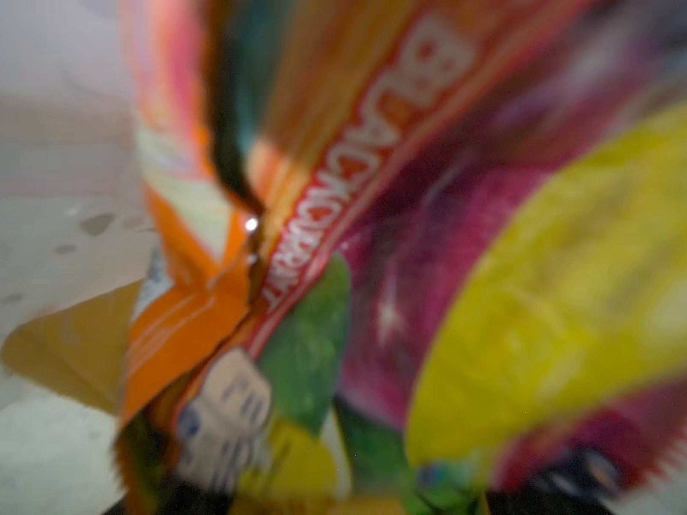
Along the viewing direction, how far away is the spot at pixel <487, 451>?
I'd say 6.2 cm.
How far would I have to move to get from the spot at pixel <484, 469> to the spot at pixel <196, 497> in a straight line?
It comes to 6.4 cm.
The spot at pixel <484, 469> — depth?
The depth is 6.3 cm.
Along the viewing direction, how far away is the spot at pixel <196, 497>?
6.5 cm or so.
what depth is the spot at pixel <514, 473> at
I'd estimate 6.3 cm.
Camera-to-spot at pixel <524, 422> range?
I'd estimate 5.9 cm.
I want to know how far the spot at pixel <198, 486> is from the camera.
Roughly 6.6 cm from the viewpoint.
